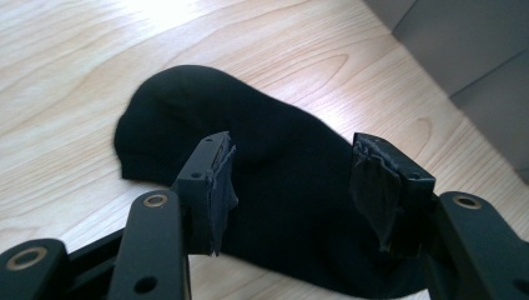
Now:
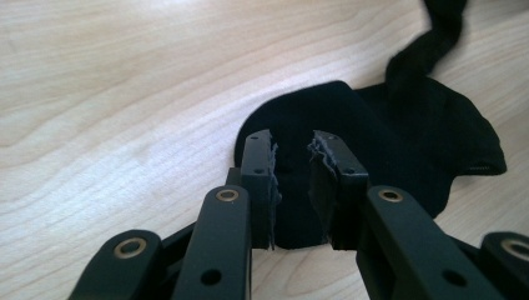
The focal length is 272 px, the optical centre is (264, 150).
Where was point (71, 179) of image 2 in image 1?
out of view
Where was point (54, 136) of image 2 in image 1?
out of view
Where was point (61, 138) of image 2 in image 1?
out of view
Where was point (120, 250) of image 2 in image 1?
on the gripper
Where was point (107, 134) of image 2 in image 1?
out of view
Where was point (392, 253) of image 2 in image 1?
on the gripper
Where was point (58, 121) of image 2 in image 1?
out of view
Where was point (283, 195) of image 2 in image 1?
moved
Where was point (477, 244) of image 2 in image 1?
out of view
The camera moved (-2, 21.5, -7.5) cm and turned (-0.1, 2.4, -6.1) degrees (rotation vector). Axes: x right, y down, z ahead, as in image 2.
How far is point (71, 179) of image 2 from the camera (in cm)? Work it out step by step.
Same point in image 1: out of view, so can't triangulate
Estimated depth ≈ 12.2 cm
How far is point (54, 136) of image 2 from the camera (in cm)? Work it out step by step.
Same point in image 1: out of view, so can't triangulate
Estimated depth ≈ 12.5 cm
